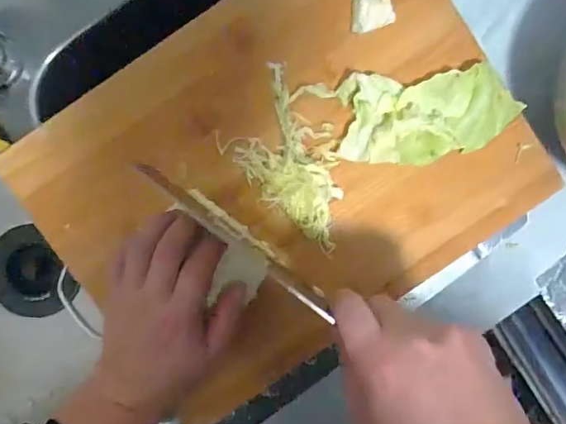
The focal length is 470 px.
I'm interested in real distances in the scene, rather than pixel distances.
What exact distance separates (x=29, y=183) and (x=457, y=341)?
33.3 centimetres

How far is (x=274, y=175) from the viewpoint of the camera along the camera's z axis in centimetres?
36.6

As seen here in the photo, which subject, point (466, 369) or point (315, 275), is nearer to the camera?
point (466, 369)

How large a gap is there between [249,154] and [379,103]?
0.110 m

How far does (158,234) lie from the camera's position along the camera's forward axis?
0.320m

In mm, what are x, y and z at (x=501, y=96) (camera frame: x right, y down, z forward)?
(176, -93, 372)

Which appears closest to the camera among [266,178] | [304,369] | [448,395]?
[448,395]

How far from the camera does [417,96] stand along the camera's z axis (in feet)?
1.204

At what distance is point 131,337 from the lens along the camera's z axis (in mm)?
323

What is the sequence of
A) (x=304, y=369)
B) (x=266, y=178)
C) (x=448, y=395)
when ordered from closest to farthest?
(x=448, y=395)
(x=266, y=178)
(x=304, y=369)

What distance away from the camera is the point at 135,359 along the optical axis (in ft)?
1.060

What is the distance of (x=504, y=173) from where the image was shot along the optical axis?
0.385 metres

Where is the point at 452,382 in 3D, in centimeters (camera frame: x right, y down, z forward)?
(8.8, 8.8, 24.3)

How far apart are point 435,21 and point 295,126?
0.466ft

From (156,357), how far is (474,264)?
28.1 centimetres

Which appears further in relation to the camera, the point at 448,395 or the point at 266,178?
the point at 266,178

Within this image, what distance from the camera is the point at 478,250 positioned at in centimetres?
41.5

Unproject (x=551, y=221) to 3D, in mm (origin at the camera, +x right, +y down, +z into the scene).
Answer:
(237, 8, 409)

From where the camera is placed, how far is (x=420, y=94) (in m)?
0.367

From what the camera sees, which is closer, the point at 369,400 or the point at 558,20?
the point at 369,400

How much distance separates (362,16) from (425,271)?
21.2 cm

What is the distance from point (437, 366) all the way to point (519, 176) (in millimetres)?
212

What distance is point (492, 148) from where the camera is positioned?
385 mm
